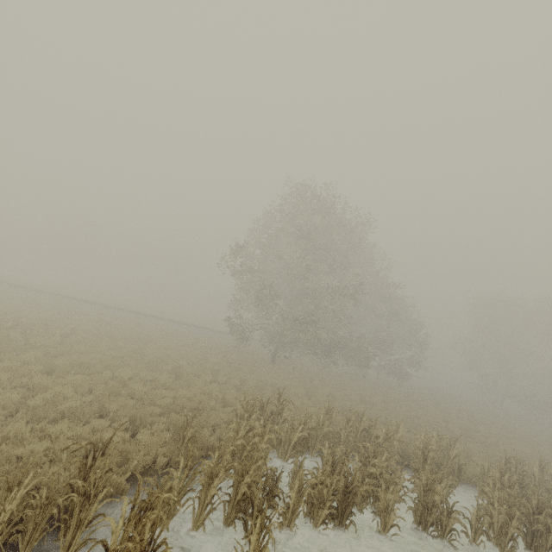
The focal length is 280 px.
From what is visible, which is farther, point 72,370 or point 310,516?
point 72,370

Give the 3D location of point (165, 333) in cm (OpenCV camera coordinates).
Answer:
(-1104, 571, 2750)

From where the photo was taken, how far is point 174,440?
885cm

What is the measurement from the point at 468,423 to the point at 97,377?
1093 inches

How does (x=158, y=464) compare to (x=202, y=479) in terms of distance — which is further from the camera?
(x=158, y=464)

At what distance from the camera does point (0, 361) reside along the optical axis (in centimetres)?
1066

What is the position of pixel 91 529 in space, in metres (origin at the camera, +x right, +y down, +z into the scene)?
(-3.51, 4.82, 5.26)

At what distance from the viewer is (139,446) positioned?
7.73 meters

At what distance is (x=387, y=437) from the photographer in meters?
10.8

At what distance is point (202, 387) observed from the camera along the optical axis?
13.2 m

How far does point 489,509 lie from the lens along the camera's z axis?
325 inches

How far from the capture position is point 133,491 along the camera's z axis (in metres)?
6.45

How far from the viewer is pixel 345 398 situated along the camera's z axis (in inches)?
771

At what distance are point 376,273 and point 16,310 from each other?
1250 inches

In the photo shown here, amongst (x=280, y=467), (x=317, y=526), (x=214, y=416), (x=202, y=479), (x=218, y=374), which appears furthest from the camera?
(x=218, y=374)

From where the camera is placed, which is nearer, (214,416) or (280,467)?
(280,467)

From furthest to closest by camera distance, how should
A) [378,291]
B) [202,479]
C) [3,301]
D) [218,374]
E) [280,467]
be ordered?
[378,291]
[3,301]
[218,374]
[280,467]
[202,479]
